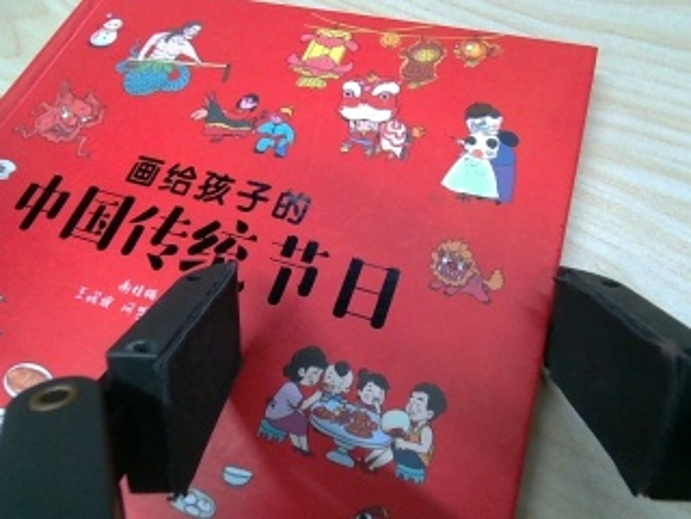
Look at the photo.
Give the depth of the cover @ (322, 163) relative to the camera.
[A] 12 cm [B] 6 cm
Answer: A
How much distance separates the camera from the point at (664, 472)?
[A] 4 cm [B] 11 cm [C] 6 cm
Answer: C
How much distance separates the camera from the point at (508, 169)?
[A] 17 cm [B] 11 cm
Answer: B
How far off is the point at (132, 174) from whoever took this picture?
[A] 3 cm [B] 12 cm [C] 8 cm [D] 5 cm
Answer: B
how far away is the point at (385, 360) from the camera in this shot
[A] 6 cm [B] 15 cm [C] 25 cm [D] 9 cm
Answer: D
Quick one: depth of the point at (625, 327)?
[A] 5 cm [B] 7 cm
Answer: B
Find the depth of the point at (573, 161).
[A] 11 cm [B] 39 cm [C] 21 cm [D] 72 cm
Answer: A
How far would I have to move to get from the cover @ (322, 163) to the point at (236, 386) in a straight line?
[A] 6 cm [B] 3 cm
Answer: A
